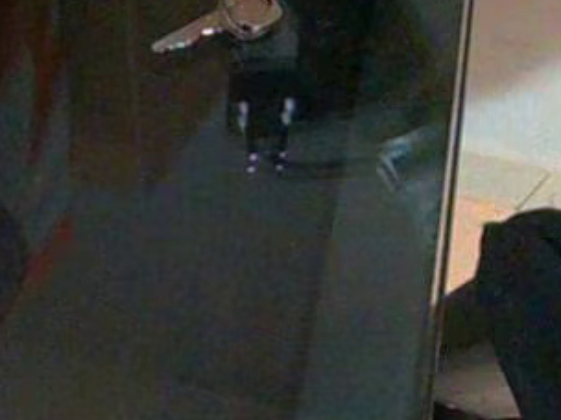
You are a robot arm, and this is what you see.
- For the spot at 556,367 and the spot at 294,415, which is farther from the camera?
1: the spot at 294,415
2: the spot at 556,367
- 1: the spot at 294,415
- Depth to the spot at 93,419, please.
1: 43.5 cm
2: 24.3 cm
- 2: 24.3 cm
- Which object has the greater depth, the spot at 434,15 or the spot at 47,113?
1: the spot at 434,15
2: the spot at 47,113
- 1: the spot at 434,15
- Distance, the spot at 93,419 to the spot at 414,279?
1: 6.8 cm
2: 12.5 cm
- 2: 12.5 cm
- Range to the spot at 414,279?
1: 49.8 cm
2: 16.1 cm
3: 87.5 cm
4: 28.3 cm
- 4: 28.3 cm
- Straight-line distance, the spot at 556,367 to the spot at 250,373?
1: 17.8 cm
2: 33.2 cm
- 1: 17.8 cm
